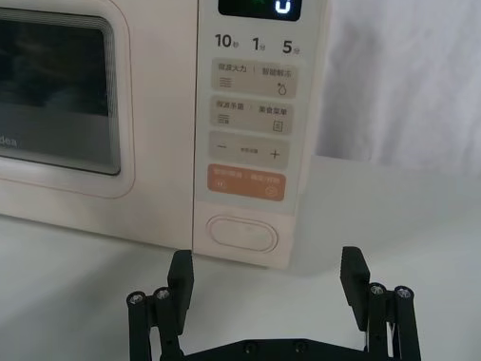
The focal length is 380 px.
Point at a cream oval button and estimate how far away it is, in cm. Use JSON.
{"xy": [251, 235], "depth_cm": 29.3}
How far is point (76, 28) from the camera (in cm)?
26.1
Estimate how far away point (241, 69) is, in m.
0.25
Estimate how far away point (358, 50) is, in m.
0.58
